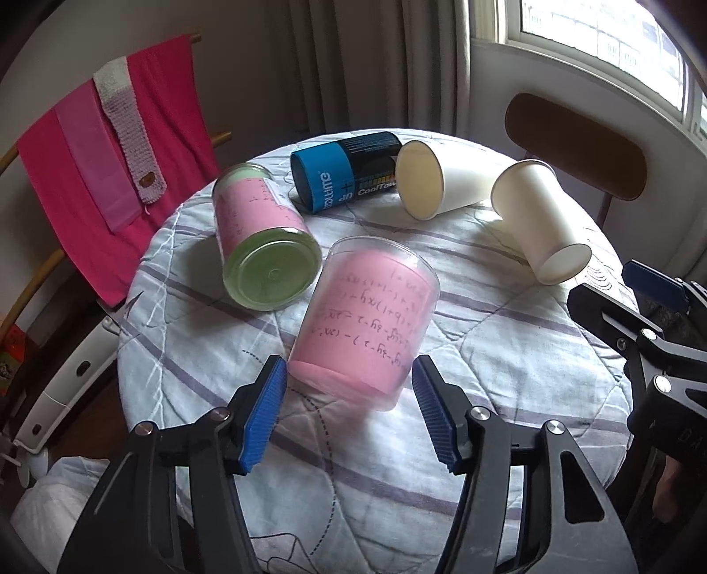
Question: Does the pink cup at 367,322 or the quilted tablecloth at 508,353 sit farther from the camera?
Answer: quilted tablecloth

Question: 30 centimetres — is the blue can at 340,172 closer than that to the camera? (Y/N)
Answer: Y.

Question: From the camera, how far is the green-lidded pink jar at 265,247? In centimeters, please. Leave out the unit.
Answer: 15.0

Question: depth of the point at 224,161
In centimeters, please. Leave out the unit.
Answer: 109.3

